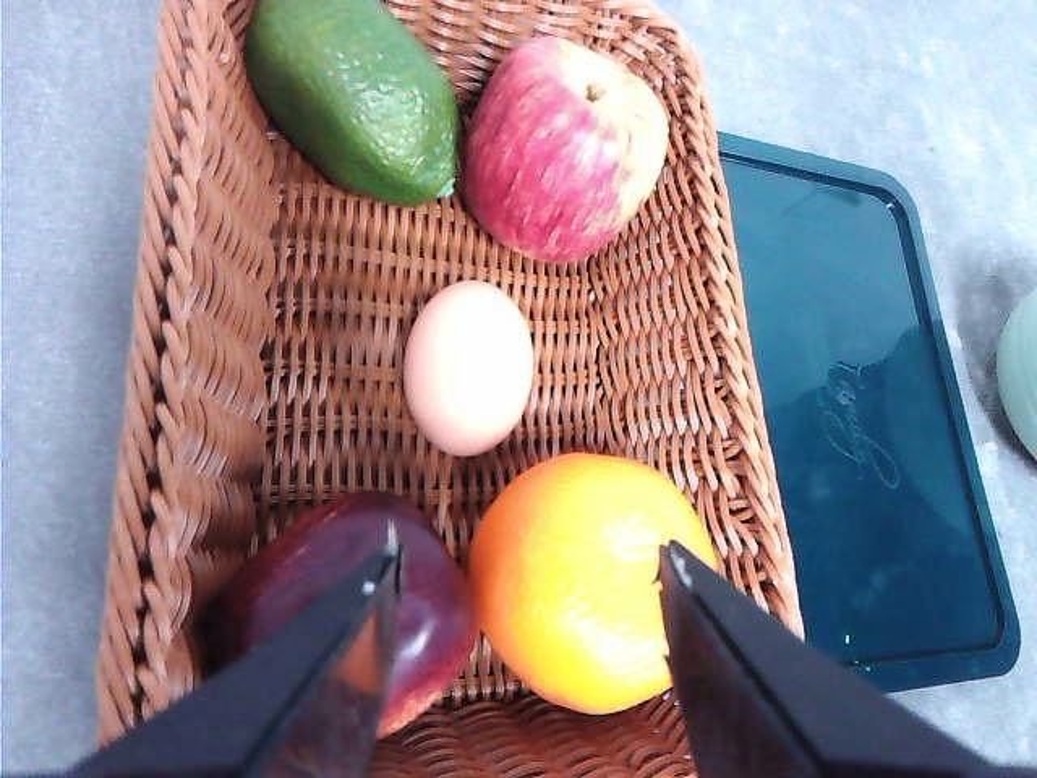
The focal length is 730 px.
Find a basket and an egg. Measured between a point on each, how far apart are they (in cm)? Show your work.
Basket: at (282, 284), depth ≈ 25.9 cm
Egg: at (470, 344), depth ≈ 23.9 cm
Offset across the image ≈ 7.1 cm
Depth offset = 25.9 - 23.9 = 2.0 cm
Distance = √(offset across the image² + depth offset²) = √(7.1² + 2.0²) = 7.4 cm
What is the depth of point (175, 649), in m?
0.171
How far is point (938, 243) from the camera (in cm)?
44.6
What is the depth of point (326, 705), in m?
0.088
